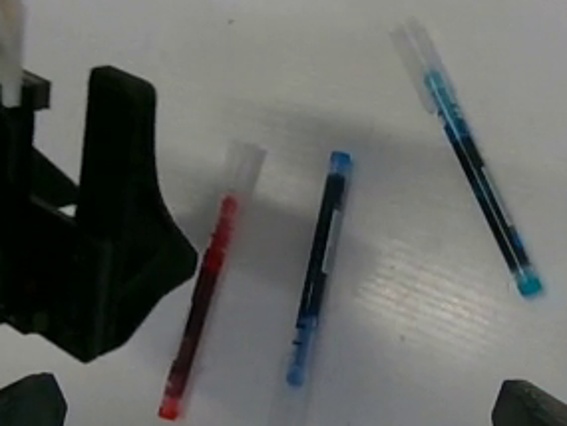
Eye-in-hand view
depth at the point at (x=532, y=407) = 12.2 centimeters
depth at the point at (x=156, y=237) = 29.7 centimeters
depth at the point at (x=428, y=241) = 35.0 centimeters
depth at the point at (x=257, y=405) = 36.0 centimeters
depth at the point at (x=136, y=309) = 30.1 centimeters
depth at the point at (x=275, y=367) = 36.1 centimeters
